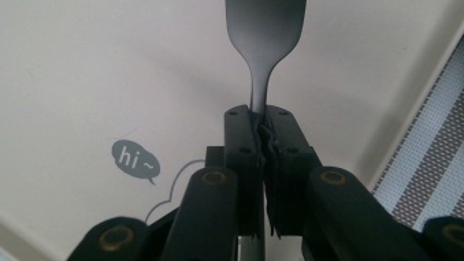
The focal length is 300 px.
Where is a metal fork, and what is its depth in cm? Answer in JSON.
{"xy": [264, 3], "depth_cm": 9.3}
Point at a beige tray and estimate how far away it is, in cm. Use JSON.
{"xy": [91, 60], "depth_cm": 17.8}
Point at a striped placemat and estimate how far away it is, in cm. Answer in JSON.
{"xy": [452, 175], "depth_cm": 14.2}
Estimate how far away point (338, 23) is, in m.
0.150
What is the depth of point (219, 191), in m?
0.066
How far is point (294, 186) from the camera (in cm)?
7.6
